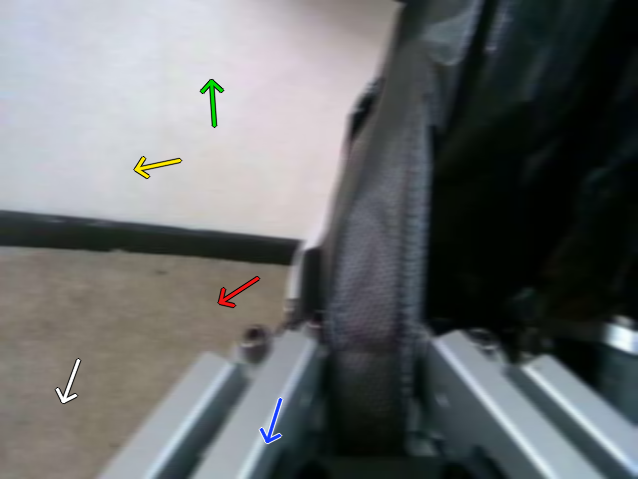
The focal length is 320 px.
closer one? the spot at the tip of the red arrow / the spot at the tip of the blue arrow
spot at the tip of the blue arrow
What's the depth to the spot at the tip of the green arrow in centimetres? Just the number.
42.3
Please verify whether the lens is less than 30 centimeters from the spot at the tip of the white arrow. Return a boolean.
False
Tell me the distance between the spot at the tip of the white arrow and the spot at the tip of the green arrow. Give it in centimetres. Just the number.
36.6
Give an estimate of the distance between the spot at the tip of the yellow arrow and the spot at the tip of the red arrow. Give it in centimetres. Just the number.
21.0
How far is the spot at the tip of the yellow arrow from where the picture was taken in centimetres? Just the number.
47.4
